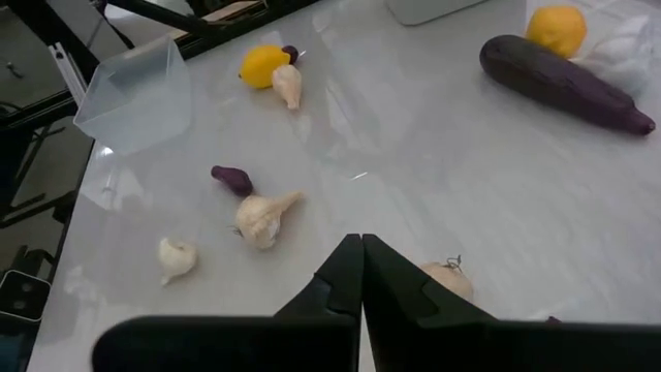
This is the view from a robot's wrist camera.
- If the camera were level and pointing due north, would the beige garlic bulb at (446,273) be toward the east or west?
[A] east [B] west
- A
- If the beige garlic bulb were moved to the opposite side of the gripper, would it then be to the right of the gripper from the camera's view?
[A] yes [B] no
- B
